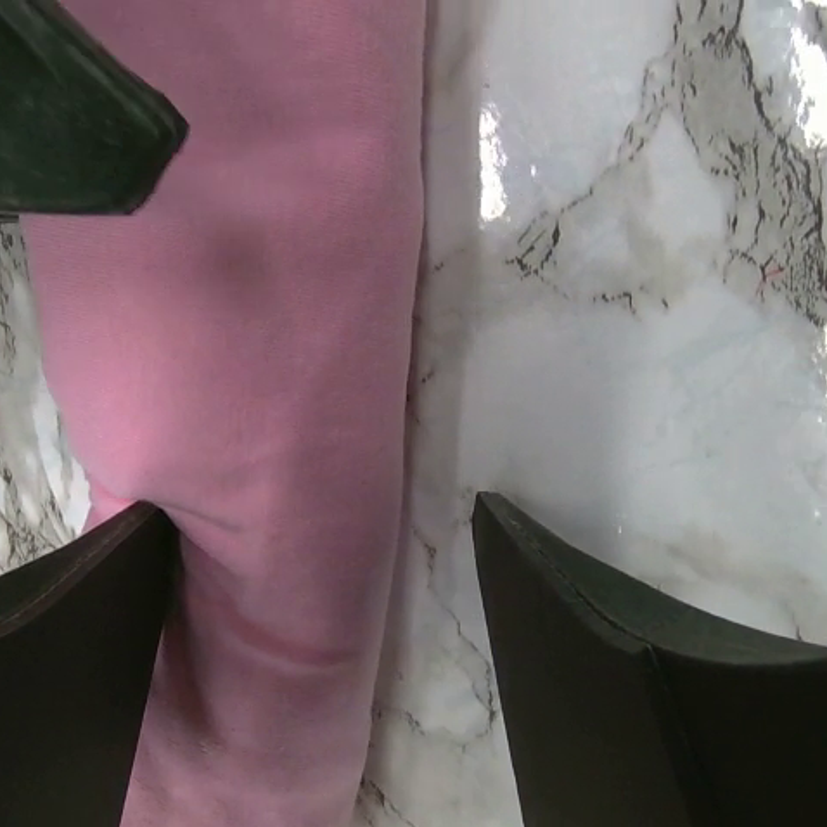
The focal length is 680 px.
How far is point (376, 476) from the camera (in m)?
0.122
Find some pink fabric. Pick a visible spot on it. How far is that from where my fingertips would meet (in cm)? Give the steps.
Where the fingertips would meet: at (326, 509), depth ≈ 14.9 cm
Pink fabric: at (225, 327), depth ≈ 11.4 cm
Ahead = object depth - fingertip depth = 11.4 - 14.9 = -3.5 cm
Right of the fingertips ≈ -1.5 cm
Down from the fingertips ≈ -3.5 cm
Straight-line distance = sqrt(ahead^2 + right^2 + down^2) = sqrt((-3.5)^2 + (-1.5)^2 + (-3.5)^2) = 5.2 cm
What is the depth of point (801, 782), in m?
0.048
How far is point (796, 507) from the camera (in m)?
0.135
